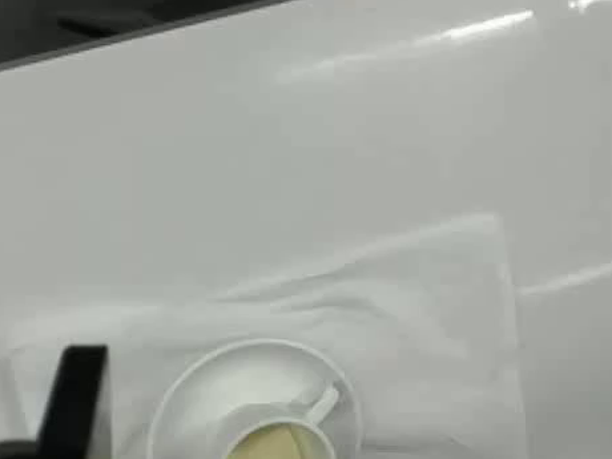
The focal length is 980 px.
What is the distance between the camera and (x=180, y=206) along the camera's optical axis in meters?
0.490

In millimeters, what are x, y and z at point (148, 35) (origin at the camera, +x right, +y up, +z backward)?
(-77, 94, -469)

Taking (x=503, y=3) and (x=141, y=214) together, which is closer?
(x=141, y=214)

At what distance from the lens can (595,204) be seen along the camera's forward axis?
0.570m

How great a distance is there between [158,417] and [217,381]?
36mm

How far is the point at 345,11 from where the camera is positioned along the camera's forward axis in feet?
1.635

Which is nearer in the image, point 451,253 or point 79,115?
point 79,115

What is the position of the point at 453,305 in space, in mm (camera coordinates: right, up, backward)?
(80, -43, -554)

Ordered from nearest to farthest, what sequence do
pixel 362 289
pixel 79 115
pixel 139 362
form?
pixel 79 115, pixel 139 362, pixel 362 289

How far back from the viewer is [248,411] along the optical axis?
50.3 centimetres

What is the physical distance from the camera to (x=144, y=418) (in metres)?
0.506

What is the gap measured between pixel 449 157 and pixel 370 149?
0.045 metres

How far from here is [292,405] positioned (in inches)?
20.40

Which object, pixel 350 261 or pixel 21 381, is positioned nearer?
pixel 21 381

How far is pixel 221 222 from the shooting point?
49.9 cm

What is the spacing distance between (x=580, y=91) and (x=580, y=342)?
14.6 cm

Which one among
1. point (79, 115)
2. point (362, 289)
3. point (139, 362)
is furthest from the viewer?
point (362, 289)

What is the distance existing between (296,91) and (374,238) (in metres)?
0.092

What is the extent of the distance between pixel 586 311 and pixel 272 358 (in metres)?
0.192

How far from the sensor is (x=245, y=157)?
496 mm

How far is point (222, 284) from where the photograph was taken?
19.95 inches

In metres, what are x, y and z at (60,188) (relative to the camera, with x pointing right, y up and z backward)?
(-0.120, 0.020, -0.468)

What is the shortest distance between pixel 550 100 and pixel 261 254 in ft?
0.582
